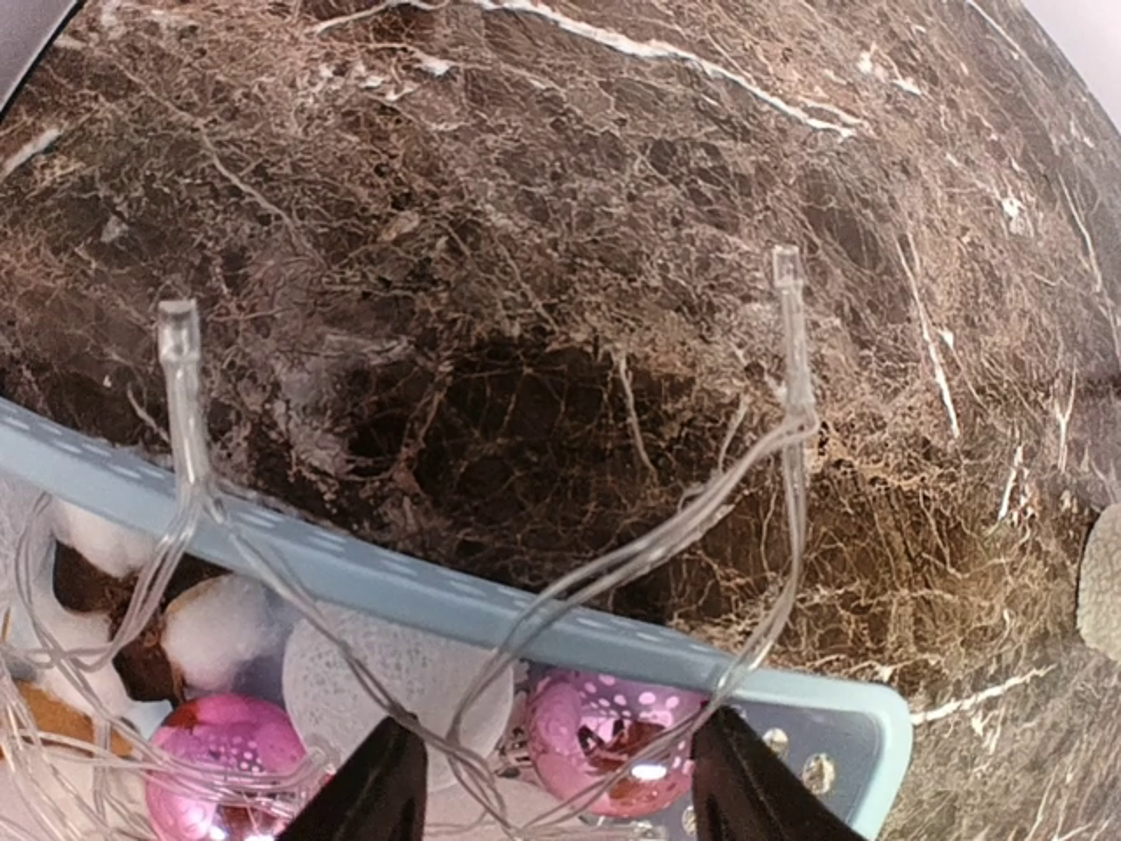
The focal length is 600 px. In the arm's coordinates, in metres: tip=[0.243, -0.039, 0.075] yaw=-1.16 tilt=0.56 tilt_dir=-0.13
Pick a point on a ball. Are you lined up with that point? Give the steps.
Ball: pixel (570, 752)
Going straight down, the gripper lands at: (484, 636)
Offset right in the image ≈ 0.012 m
Offset up in the image ≈ -0.018 m
Image right, in the arm's axes = (cos(yaw), sin(yaw)) = (cos(-1.16), sin(-1.16)) = (0.399, -0.917)
Image up, in the arm's axes = (-sin(yaw), cos(yaw)) = (0.917, 0.399)
Move = offset right × image right + offset up × image up = 0.012 × (0.399, -0.917) + (-0.018) × (0.917, 0.399) = (-0.012, -0.018) m
New position = tip + move = (0.243, -0.039) + (-0.012, -0.018) = (0.231, -0.057) m
Length of the move = √((-0.012)² + (-0.018)²) = 0.022 m
Lined up (within 0.02 m)? 0.022 ≥ 0.02, so no
